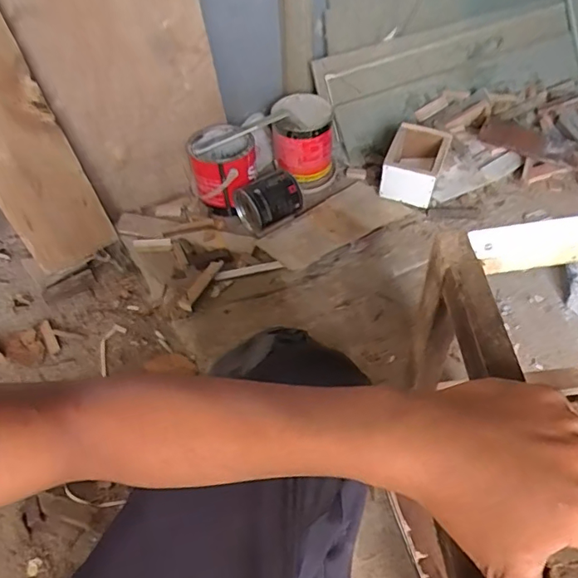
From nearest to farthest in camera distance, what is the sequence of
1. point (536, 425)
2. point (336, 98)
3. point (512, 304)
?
point (536, 425)
point (512, 304)
point (336, 98)

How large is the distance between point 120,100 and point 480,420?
3.467ft

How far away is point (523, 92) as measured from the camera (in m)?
1.516

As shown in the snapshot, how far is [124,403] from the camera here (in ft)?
1.113

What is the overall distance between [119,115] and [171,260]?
330 mm

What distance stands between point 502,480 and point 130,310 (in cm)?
95.7

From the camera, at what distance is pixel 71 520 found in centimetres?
81.0

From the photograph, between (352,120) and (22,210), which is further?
(352,120)

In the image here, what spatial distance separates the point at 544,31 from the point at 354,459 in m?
1.728

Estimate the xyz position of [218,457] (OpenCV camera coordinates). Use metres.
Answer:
(-0.042, 0.101, 0.307)

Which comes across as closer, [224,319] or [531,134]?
[224,319]

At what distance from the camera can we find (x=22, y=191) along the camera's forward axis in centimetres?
105.0

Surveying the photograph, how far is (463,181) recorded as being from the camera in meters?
1.306

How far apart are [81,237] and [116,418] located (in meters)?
0.916

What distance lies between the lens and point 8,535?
809 mm

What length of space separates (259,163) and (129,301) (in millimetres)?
501

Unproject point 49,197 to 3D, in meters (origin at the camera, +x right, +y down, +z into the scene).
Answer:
(-0.499, -0.191, 1.082)

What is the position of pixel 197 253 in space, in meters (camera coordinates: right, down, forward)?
(-0.197, -0.076, 1.107)

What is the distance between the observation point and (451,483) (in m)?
0.236

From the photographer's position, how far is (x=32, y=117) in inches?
38.43

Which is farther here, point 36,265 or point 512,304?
point 36,265

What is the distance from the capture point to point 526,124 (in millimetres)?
1432

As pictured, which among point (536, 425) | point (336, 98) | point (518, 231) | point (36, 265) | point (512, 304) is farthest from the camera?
point (336, 98)
